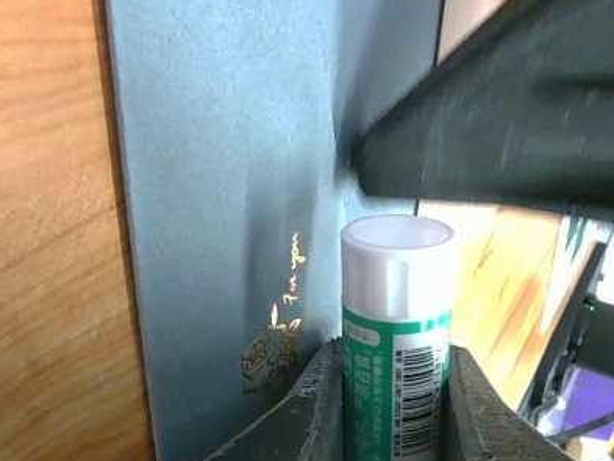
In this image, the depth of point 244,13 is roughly 9.6 cm.
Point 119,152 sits 8.5 cm from the camera.
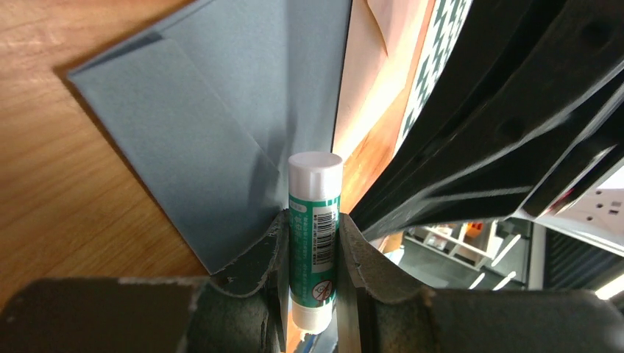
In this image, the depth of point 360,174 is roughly 28.4 cm.
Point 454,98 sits 12.0 cm from the camera.
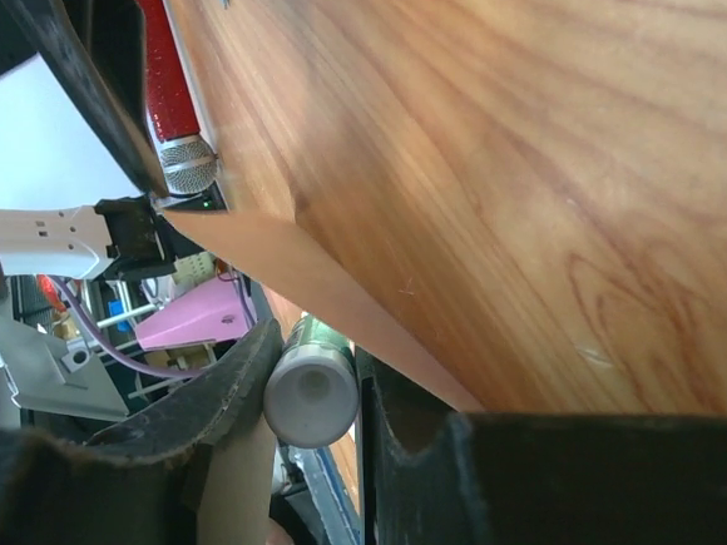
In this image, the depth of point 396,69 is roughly 9.2 cm.
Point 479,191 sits 8.1 cm from the camera.
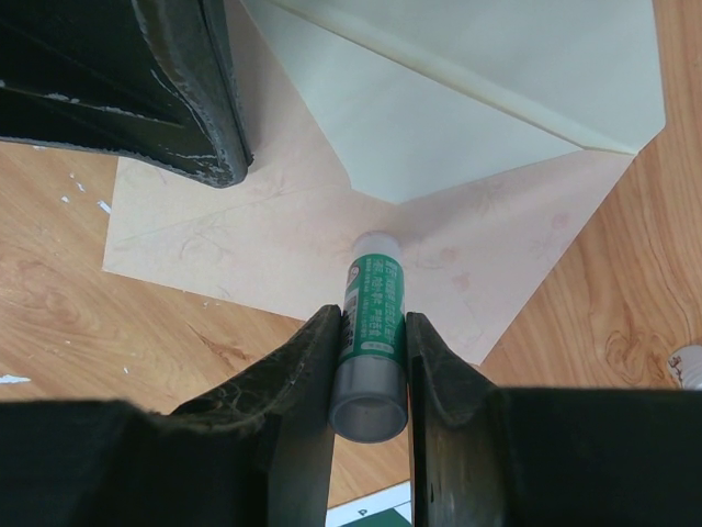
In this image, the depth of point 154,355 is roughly 20.6 cm.
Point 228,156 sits 12.9 cm from the camera.
